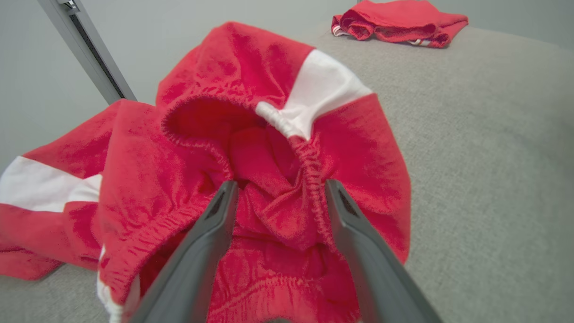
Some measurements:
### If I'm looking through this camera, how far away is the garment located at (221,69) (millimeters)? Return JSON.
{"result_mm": 120}

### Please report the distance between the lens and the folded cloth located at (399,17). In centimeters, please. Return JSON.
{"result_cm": 35.4}

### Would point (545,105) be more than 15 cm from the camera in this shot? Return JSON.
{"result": true}

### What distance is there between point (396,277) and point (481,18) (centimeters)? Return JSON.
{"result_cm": 127.0}

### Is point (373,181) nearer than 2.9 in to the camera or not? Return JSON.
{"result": false}

